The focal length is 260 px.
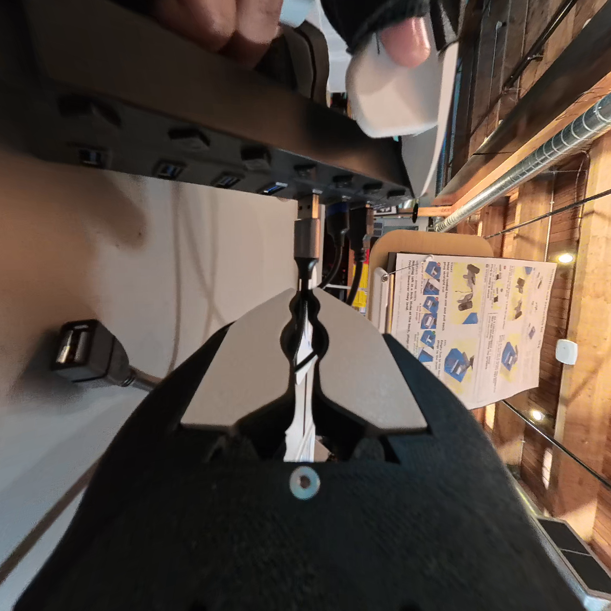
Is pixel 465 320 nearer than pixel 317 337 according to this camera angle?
No

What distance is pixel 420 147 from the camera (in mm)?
119

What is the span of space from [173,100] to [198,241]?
107mm

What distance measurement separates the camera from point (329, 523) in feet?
0.15

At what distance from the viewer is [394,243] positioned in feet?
1.33

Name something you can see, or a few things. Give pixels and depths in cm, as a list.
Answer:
- black hub (198, 132): 7.2 cm
- grey USB plug (306, 236): 13.0 cm

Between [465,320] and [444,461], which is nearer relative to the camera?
[444,461]

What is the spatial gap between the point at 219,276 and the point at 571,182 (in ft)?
16.34

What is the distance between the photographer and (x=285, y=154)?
3.49 inches

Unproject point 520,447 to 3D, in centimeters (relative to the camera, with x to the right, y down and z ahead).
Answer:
(332.1, 219.2, 395.4)

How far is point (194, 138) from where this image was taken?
72 millimetres

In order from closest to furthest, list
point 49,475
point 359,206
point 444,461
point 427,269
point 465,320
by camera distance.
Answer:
point 444,461 < point 49,475 < point 359,206 < point 427,269 < point 465,320

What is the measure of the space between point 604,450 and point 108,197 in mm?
4398

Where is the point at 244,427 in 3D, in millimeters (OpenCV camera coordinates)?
(-15, 31, 65)

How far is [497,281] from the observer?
463mm

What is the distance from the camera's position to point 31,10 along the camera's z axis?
0.05 meters

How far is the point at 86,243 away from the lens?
0.323 ft

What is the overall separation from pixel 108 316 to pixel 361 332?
4.16 inches
